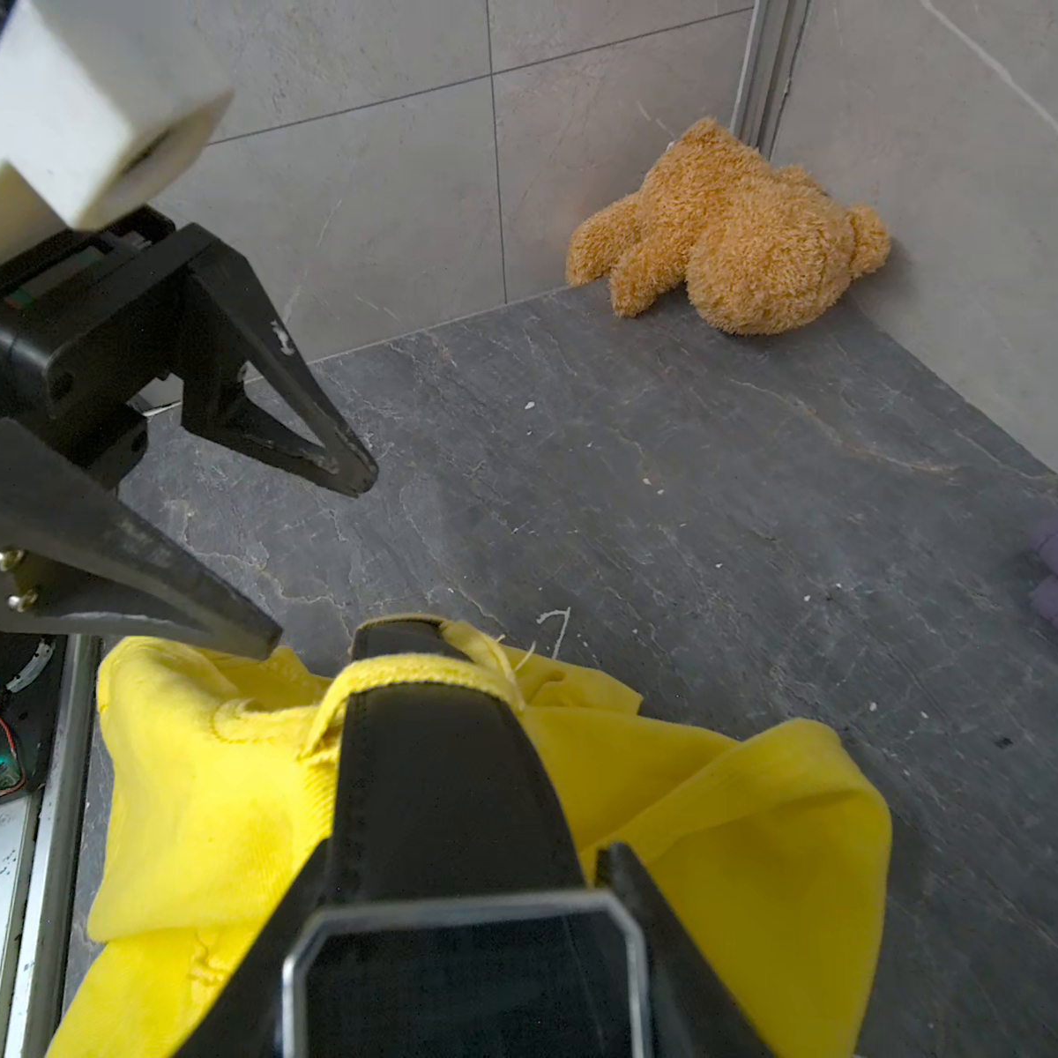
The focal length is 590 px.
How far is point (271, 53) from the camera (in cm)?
48.9
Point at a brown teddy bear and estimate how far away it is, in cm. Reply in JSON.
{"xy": [737, 226], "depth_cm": 48.4}
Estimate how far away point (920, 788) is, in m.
0.321
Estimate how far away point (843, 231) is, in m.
0.468
